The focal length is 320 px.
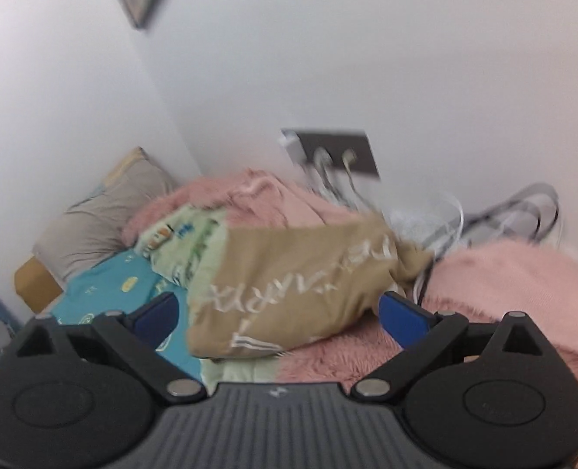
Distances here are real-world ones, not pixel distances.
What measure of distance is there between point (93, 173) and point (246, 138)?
85.9cm

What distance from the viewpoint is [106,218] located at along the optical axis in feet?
3.822

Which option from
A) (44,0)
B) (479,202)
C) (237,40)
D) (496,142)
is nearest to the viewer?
(496,142)

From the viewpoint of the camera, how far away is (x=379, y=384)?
0.059m

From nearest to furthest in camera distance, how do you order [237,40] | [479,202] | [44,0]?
1. [479,202]
2. [237,40]
3. [44,0]

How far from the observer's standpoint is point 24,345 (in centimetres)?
6.2

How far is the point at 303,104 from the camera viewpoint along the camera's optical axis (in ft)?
1.930

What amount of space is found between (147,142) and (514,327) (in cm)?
155.0

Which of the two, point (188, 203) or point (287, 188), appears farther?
point (188, 203)

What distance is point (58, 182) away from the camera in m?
1.178

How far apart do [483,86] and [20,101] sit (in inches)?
64.27

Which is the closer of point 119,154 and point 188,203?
point 188,203

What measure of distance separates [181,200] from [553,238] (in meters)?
0.948

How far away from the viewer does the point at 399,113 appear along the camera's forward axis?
0.424 m

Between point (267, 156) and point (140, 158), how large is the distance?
759 mm

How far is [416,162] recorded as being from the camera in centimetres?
45.5

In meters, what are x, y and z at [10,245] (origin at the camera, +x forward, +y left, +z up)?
(1.100, 1.312, -0.077)

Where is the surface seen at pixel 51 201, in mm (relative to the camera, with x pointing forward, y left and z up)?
(1180, 1081, 135)

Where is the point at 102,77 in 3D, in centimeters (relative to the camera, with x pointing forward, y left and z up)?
(116.1, 84.9, 70.7)

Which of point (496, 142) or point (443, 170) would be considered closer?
point (496, 142)

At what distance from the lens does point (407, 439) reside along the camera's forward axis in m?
0.043

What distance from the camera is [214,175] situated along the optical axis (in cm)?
139.9

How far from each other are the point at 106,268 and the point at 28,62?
1.029 metres
